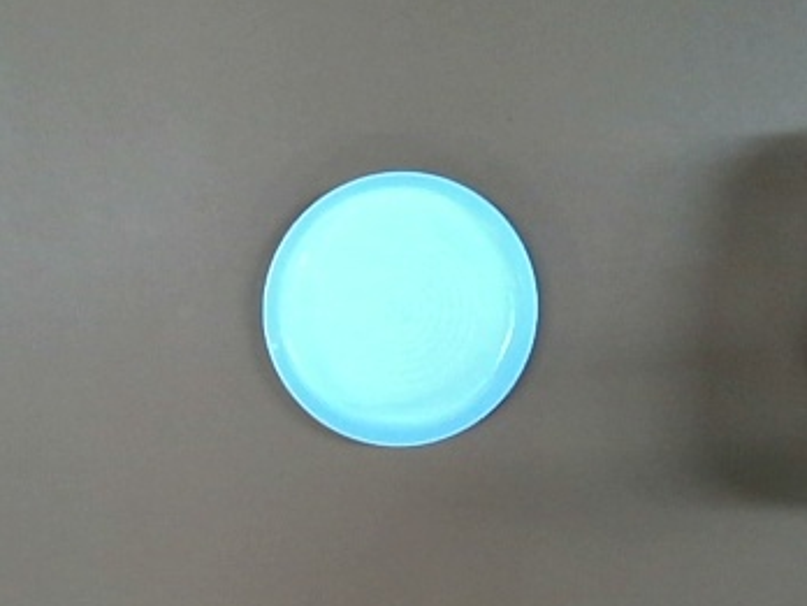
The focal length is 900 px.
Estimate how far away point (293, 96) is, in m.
0.608
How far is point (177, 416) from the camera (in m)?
0.647
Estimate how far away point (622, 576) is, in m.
0.651
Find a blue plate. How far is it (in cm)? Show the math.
Pixel: (402, 293)
Opposite edges: (265, 308), (539, 308)
Span in the image = 539 - 265 = 274 px
Real span ~ 18.5 cm
Distance from the camera = focal length * real span / span in the image = 900 * 18.5 / 274 = 60.8 cm
